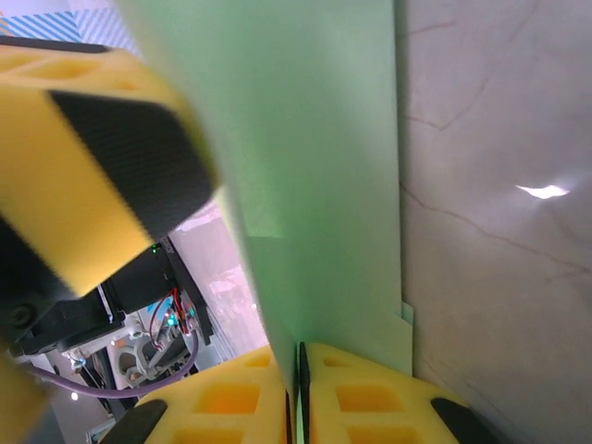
sensor-to-point at (210, 301) distance ... 29 centimetres
the point at (166, 91) depth estimate ... 6 centimetres
depth to the point at (17, 227) ... 6 centimetres
the point at (166, 91) ↔ the point at (319, 261) distance ... 4 centimetres
the point at (439, 367) z-depth ... 6 centimetres
the point at (319, 261) camera depth ... 7 centimetres
range to the point at (314, 196) ... 6 centimetres
the point at (439, 367) to the point at (17, 227) dist ... 8 centimetres
